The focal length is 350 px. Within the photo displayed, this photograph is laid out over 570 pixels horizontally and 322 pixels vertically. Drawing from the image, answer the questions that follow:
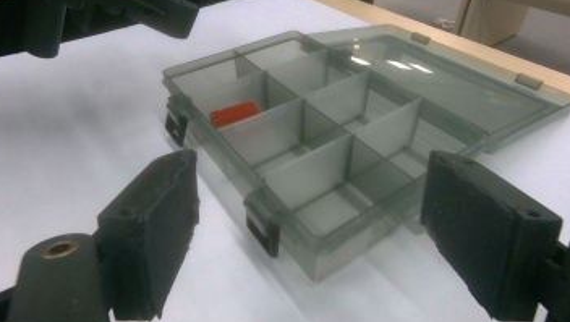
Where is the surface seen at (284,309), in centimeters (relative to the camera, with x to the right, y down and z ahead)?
(0.0, 7.4, 17.8)

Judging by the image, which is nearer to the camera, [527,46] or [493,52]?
[493,52]

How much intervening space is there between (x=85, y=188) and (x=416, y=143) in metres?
0.235

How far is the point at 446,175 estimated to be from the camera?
8.7 cm

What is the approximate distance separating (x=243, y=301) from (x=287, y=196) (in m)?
0.061

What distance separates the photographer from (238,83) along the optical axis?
0.259 m

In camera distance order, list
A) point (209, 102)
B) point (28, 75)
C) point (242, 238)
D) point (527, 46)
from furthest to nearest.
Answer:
point (527, 46)
point (28, 75)
point (209, 102)
point (242, 238)

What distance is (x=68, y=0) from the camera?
0.604 feet

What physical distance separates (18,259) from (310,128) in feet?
0.633

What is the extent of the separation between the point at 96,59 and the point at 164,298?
381 millimetres

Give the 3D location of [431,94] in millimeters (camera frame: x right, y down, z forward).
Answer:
(130, -59, 312)

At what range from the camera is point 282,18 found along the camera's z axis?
0.456 m

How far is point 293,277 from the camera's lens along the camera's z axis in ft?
0.623

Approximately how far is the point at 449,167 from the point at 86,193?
23.1 centimetres

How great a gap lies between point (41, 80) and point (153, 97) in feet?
0.428

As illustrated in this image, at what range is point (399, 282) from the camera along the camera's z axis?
0.187 meters

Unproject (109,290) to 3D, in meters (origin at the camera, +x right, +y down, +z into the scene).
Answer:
(-0.034, 0.025, 0.068)

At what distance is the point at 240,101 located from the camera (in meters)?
0.269

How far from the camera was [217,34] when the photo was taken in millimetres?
423

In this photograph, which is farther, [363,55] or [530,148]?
[363,55]

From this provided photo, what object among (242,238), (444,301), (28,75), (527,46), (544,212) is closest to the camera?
(544,212)

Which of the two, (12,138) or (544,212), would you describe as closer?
(544,212)

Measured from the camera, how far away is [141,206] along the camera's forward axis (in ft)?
0.227
